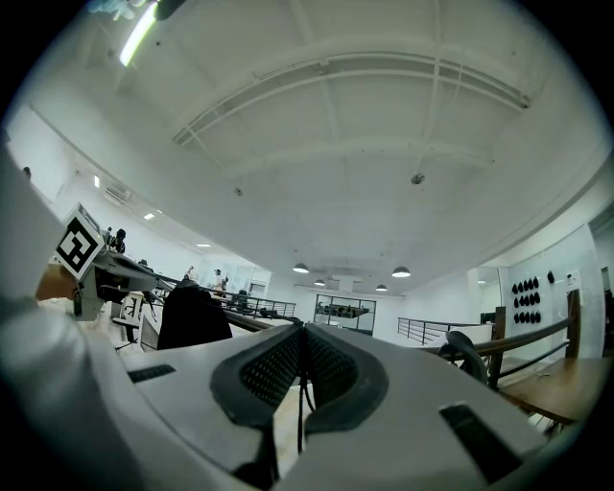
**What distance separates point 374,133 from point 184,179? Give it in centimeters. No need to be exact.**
approx 339 centimeters

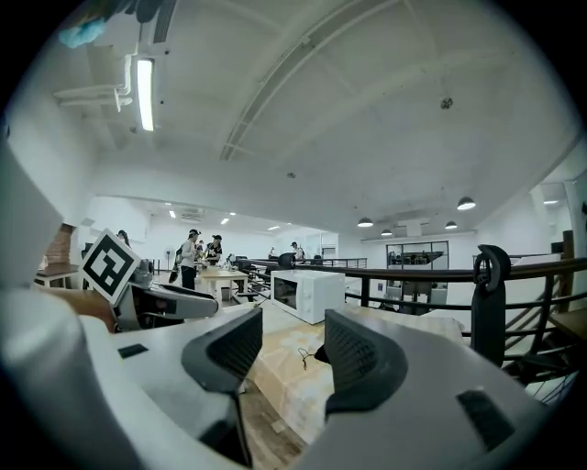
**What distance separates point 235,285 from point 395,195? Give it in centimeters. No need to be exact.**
approx 578 centimeters

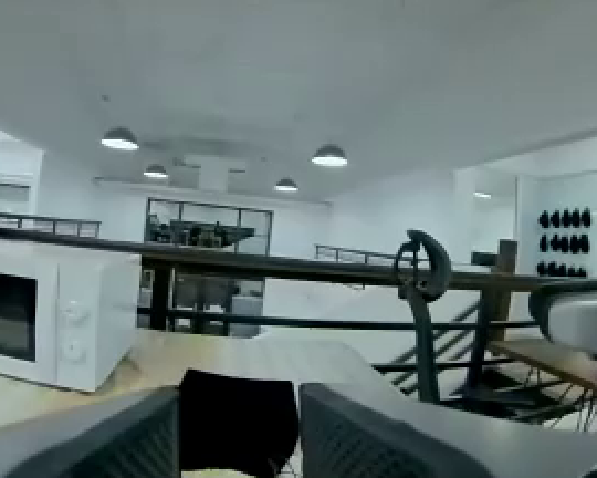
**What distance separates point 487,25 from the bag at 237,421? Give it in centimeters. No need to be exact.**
approx 400 centimeters

